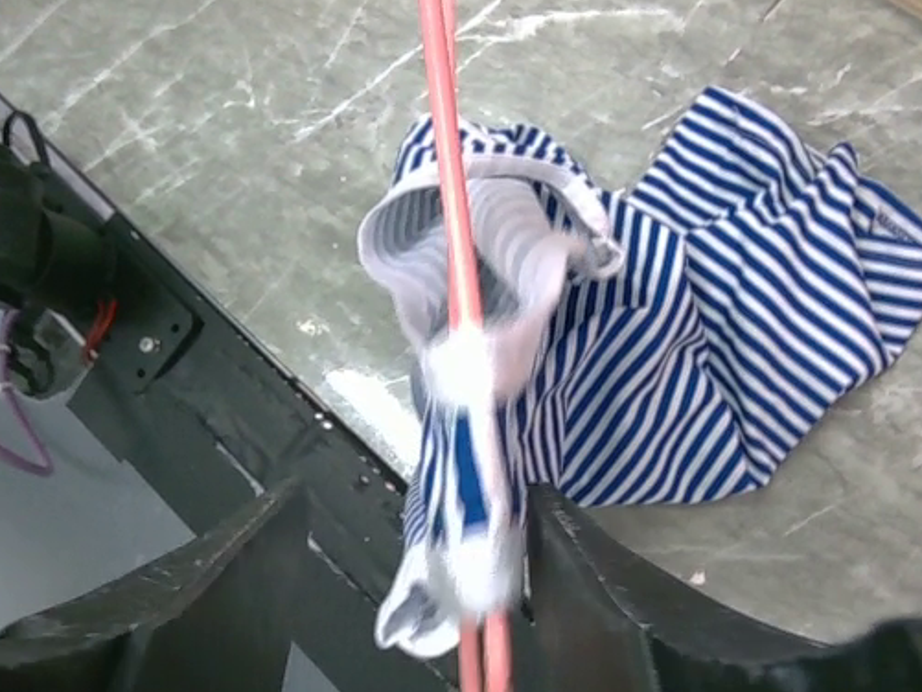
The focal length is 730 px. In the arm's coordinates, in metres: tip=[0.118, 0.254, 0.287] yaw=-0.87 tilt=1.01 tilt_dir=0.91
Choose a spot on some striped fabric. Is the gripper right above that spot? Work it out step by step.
Striped fabric: pixel (779, 275)
Spot straight below the gripper: (587, 486)
Offset right in the picture ≈ 0.100 m
Offset up in the picture ≈ 0.104 m
Picture right, in the arm's axes = (cos(yaw), sin(yaw)) = (cos(-0.87), sin(-0.87)) = (0.645, -0.764)
Picture up, in the arm's axes = (-sin(yaw), cos(yaw)) = (0.764, 0.645)
Move = offset right × picture right + offset up × picture up = 0.100 × (0.645, -0.764) + 0.104 × (0.764, 0.645) = (0.144, -0.009) m
Goal = tip + move = (0.118, 0.254) + (0.144, -0.009) = (0.262, 0.245) m
Distance to move = √(0.144² + (-0.009)²) = 0.144 m
Lined up (within 0.02 m)? 0.144 ≥ 0.02, so no
